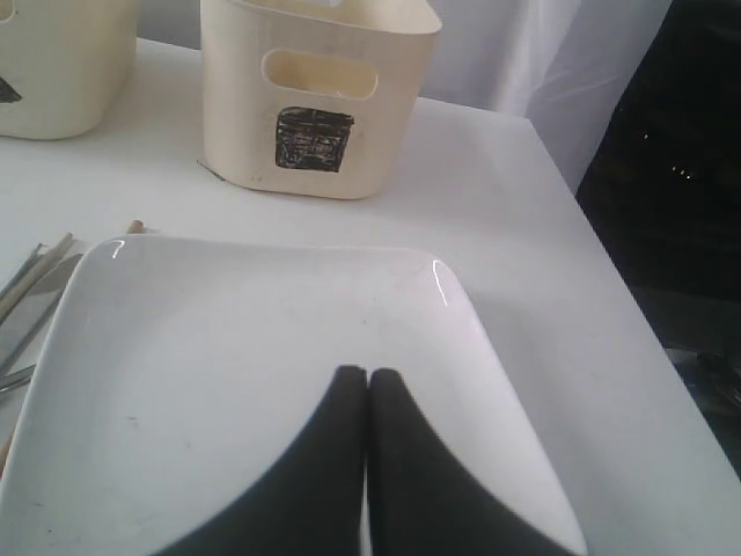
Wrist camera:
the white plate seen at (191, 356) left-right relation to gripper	left
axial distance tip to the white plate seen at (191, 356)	18.7 cm
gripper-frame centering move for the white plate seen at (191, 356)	9.9 cm left, 9.7 cm down
